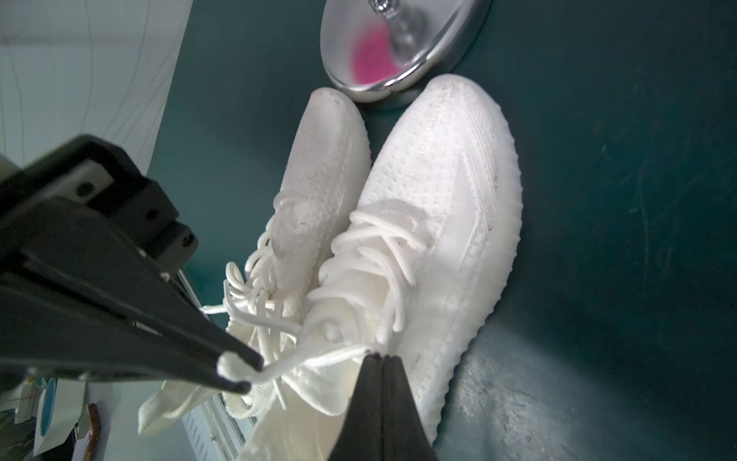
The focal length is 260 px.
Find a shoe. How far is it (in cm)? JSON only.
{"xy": [413, 277], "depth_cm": 12.8}
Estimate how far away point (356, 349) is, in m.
0.12
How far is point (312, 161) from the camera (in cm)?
19.7
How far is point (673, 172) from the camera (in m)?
0.12
